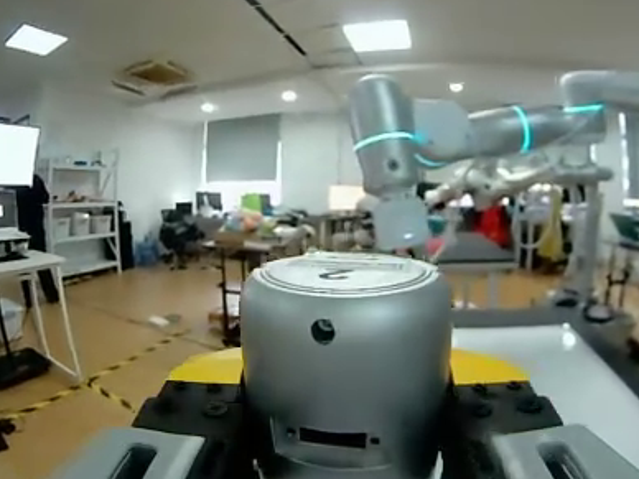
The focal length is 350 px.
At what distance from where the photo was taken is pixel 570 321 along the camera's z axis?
620 mm

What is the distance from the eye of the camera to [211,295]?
11.898 feet

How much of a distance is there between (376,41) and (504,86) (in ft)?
6.888

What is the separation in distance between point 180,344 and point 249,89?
3356 millimetres

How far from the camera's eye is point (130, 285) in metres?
3.776

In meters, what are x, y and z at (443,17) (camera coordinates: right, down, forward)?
(1.067, -1.949, 2.476)

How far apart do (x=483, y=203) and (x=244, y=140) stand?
174.83 inches

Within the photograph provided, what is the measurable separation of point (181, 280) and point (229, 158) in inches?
87.04

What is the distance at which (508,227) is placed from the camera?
3964 millimetres

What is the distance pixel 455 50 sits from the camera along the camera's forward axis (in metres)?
3.148

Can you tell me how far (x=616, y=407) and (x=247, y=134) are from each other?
5577 mm

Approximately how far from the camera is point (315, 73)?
152.72 inches

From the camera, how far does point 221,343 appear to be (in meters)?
2.446

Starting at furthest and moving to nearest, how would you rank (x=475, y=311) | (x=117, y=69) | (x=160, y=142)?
(x=160, y=142)
(x=117, y=69)
(x=475, y=311)

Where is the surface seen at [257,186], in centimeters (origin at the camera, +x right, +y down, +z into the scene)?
(-96.9, -80.6, 534.8)

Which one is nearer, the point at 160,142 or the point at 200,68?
the point at 200,68

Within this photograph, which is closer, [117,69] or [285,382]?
[285,382]

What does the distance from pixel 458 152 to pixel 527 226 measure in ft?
15.191

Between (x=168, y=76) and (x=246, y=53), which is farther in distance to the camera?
(x=168, y=76)

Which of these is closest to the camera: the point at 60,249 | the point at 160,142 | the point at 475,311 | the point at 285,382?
the point at 285,382

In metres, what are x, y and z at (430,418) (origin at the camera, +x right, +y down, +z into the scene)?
(0.026, 0.045, 0.075)

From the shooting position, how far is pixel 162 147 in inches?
207.00

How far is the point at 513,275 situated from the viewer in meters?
3.845
